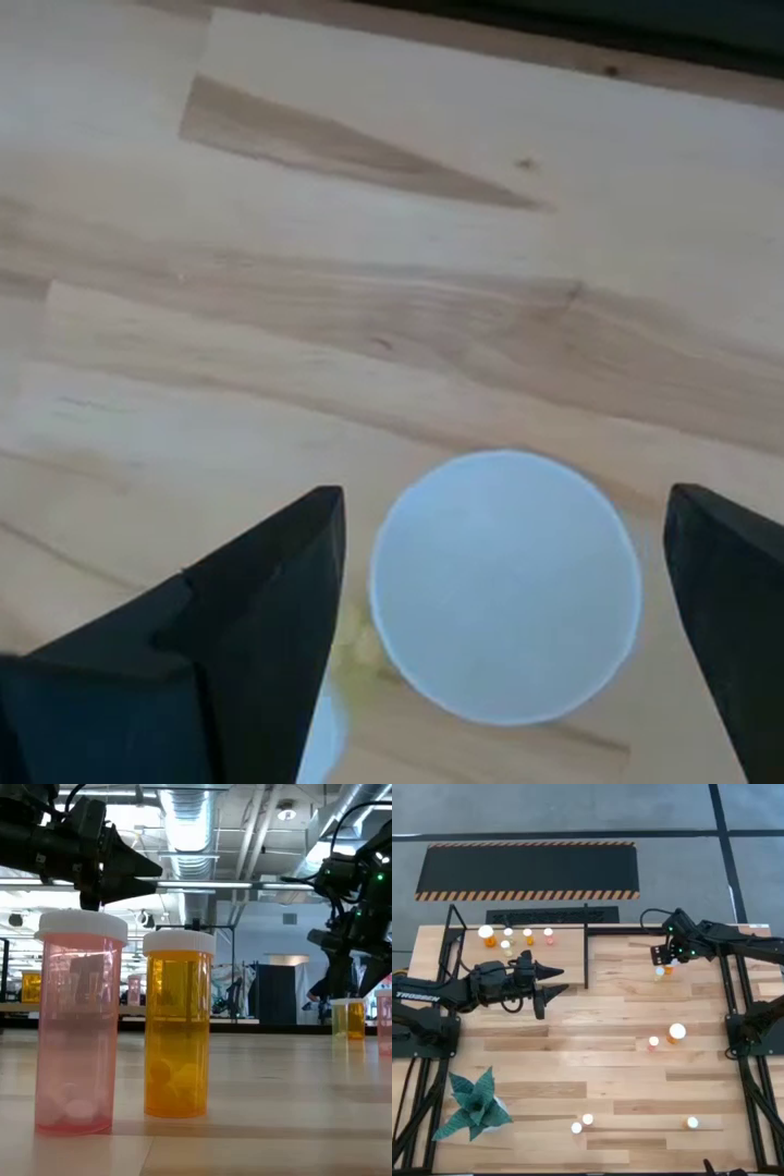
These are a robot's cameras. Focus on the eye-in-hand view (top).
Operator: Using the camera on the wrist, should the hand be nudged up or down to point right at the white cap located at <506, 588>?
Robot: down
